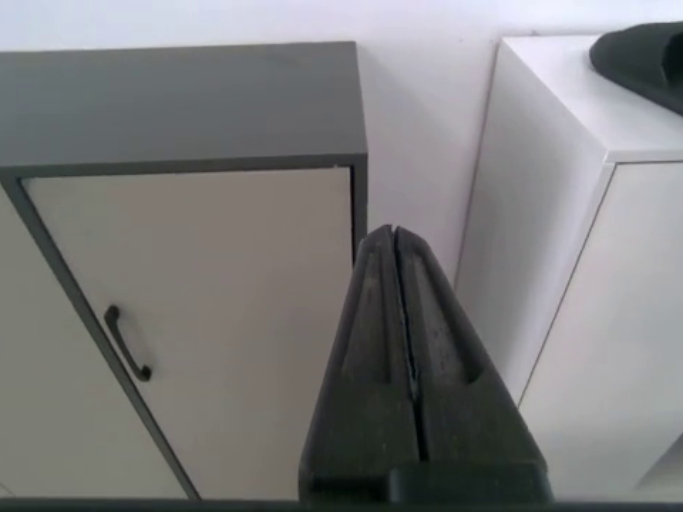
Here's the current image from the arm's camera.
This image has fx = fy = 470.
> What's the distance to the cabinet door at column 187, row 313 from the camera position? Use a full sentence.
The distance between the camera and the cabinet door at column 187, row 313 comes out to 49cm.
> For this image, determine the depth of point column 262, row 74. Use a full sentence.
Point column 262, row 74 is at a depth of 54cm.
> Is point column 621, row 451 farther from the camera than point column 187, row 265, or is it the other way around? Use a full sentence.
Out of point column 621, row 451 and point column 187, row 265, the one further from the camera is point column 621, row 451.
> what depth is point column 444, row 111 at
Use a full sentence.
The camera sees point column 444, row 111 at a depth of 66cm.
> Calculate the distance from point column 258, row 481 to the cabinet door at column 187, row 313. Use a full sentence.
Taking depth into account, point column 258, row 481 and the cabinet door at column 187, row 313 are 38cm apart.
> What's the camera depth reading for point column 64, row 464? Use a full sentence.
Measured from the camera, point column 64, row 464 is 67cm away.
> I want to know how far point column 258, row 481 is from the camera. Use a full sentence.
Point column 258, row 481 has a depth from the camera of 72cm.
